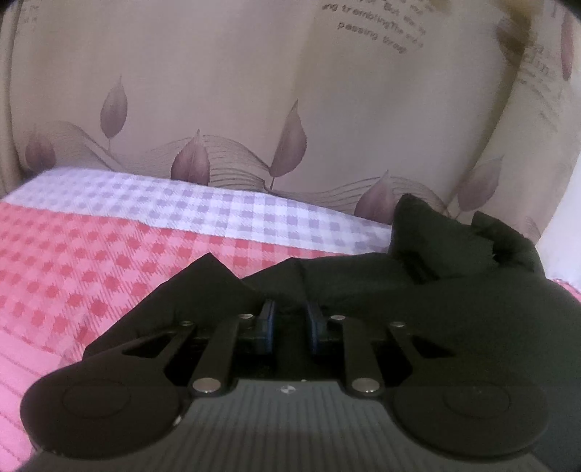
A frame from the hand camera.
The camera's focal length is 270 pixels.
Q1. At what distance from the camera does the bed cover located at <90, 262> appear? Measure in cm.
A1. 18.2 cm.

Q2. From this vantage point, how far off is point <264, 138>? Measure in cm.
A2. 27.0 cm.

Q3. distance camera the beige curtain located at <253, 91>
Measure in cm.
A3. 24.6 cm.

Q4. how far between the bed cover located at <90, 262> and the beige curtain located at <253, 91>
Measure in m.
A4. 0.225 m.

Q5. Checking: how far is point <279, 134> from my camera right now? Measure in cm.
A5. 26.0 cm.

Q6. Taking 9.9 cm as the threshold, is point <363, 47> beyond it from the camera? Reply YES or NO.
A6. YES.

